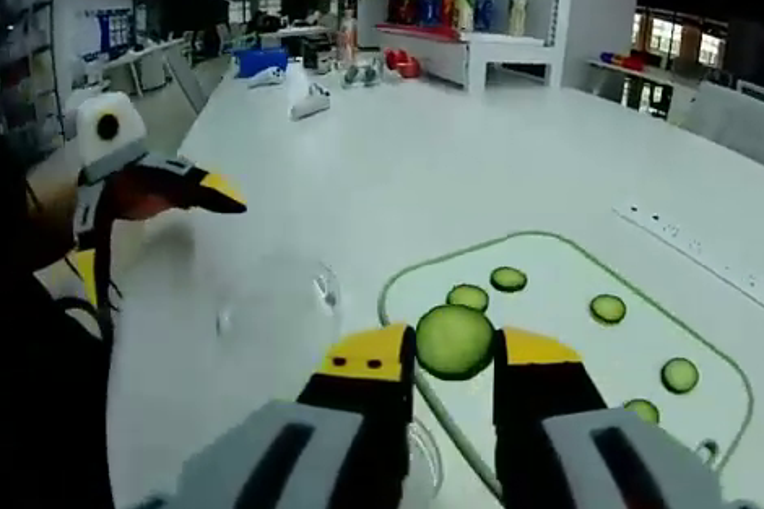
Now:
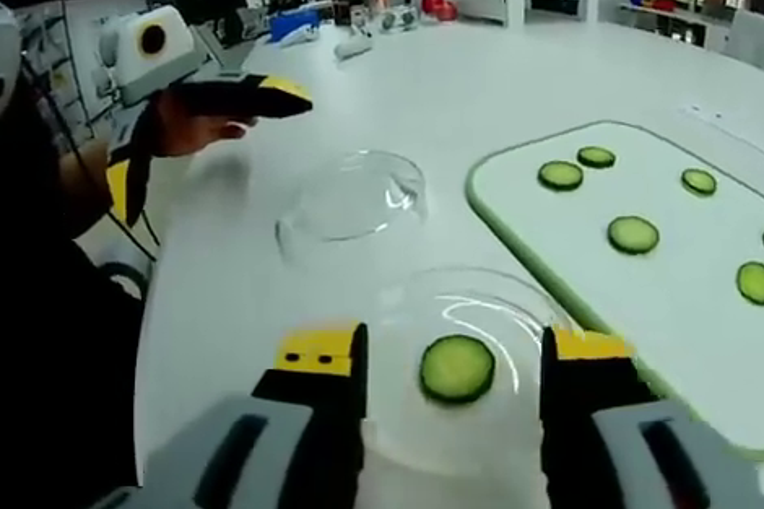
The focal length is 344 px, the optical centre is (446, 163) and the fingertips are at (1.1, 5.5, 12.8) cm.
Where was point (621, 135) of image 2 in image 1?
[541, 251]
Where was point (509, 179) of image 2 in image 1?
[418, 302]
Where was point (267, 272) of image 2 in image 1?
[208, 360]
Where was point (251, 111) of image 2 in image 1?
[193, 201]
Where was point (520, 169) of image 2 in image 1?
[431, 291]
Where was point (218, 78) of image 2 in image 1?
[166, 166]
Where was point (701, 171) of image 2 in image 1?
[613, 296]
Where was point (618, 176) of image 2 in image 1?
[525, 302]
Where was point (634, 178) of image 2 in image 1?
[541, 304]
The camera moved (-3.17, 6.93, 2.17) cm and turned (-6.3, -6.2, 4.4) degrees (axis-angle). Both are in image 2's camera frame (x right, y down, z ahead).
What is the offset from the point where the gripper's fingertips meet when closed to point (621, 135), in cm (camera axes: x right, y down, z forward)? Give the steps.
In image 1: (541, 251)
Lens distortion: too large to triangulate
Depth by eye ~ 29.7 cm
Right of the camera ~ 16.7 cm
Down from the camera ~ -2.6 cm
Offset = (right, down, depth) - fingertips = (16.7, -2.6, 29.7) - (1.1, 5.5, 12.8) = (15.6, -8.1, 16.9) cm
Between the fingers? no
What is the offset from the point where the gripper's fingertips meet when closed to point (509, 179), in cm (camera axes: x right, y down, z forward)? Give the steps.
In image 1: (418, 302)
Lens distortion: too large to triangulate
Depth by eye ~ 24.8 cm
Right of the camera = (x - centre x) * depth / focal length = (509 - 446) * 24.8 / 344 = 4.5 cm
Down from the camera = (y - centre y) * depth / focal length = (179 - 163) * 24.8 / 344 = 1.2 cm
Offset = (right, down, depth) - fingertips = (4.5, 1.2, 24.8) - (1.1, 5.5, 12.8) = (3.4, -4.3, 12.0) cm
Between the fingers? no
